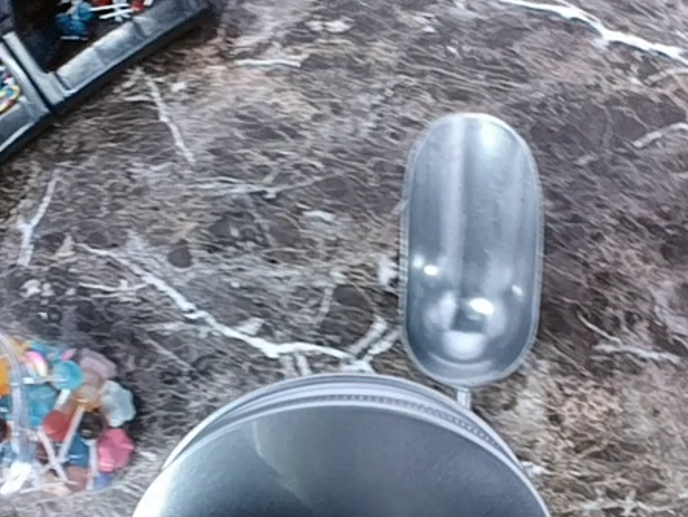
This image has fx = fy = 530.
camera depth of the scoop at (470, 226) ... 0.205m
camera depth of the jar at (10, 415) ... 0.217m
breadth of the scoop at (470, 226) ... 0.058m
